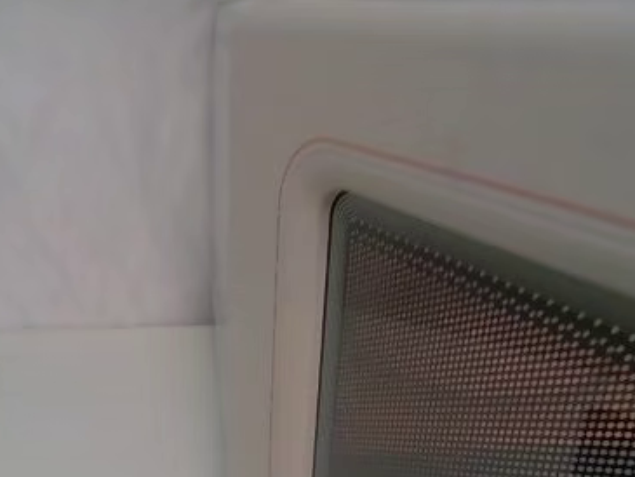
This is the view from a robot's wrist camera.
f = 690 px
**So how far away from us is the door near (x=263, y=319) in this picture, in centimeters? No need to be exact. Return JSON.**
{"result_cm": 27}

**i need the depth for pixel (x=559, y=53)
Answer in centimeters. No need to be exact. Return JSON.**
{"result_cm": 15}

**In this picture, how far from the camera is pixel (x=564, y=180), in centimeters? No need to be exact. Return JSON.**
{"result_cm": 15}

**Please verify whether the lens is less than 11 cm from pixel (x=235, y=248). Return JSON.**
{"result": false}

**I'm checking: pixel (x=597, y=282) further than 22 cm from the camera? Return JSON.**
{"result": false}

